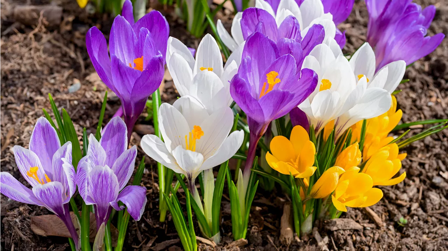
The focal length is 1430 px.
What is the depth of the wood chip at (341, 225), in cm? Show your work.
Opposite edges: (325, 227), (362, 226)
Actual size ≈ 2.6 cm
Size in the image = √((362 − 325)² + (227 − 226)²) = 37 px
Distance = focal length × actual size / size in the image = 1430 × 2.6 / 37 = 100.5 cm
